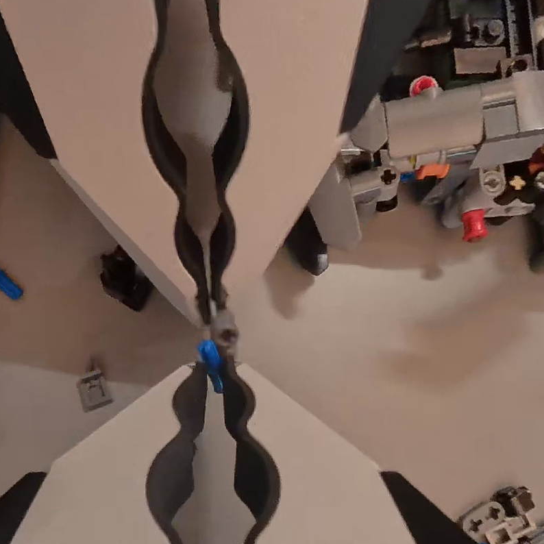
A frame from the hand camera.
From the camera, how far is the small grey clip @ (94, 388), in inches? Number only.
6.5
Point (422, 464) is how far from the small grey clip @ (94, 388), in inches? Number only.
4.3
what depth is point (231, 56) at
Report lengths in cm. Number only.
11.3
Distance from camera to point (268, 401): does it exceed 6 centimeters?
Yes.
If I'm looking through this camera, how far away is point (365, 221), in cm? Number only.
20.2
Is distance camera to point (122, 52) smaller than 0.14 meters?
Yes.
